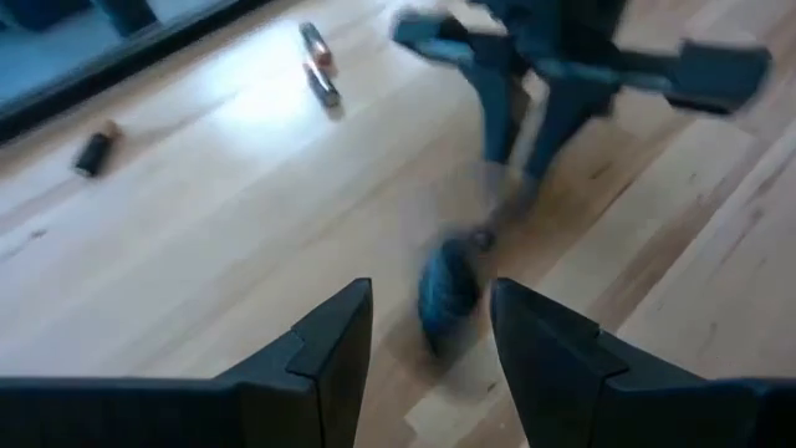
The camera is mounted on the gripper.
- answer left or right: which way must the small battery at x=90, y=162 move to be horizontally centred in the image?
= right
- Which sideways move, left or right, gets the gripper away from the copper-tipped battery at x=325, y=88?
= right
- Gripper should back off from the copper-tipped battery at x=325, y=88. Down or up in the image?
= down
- Tell me if the copper-tipped battery at x=325, y=88 is up or down from the small battery at x=90, y=162 in this photo.
= up
